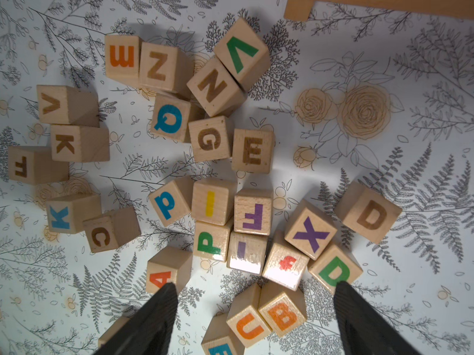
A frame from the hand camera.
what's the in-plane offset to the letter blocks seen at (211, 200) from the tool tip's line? Lining the jaws up with the letter blocks seen at (211, 200) requires a translation of 3.4 centimeters to the left and 0.3 centimeters up.
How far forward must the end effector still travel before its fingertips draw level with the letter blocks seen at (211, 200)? Ignoring sideways offset, the letter blocks seen at (211, 200) are ahead of the fingertips along the gripper's pointing direction by 7.2 centimeters.
